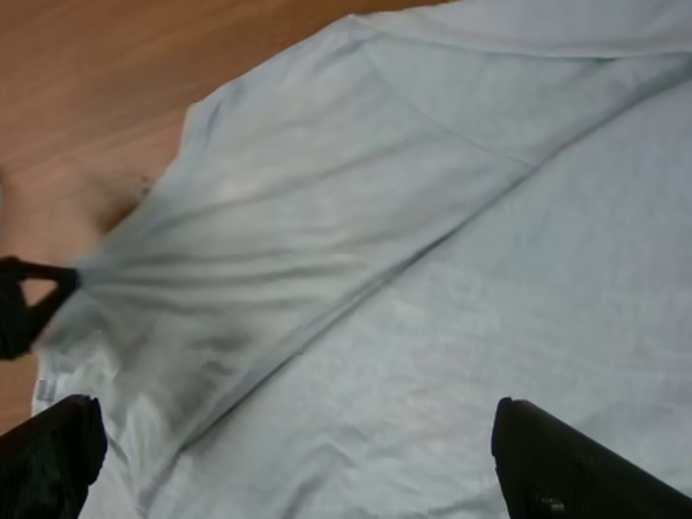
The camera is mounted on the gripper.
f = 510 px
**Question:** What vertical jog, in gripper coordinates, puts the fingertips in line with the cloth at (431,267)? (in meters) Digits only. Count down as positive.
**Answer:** 0.087

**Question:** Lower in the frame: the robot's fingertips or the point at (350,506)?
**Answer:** the point at (350,506)

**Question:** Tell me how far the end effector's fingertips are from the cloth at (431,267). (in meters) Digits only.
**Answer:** 0.253

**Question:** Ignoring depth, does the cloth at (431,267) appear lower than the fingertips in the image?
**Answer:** no

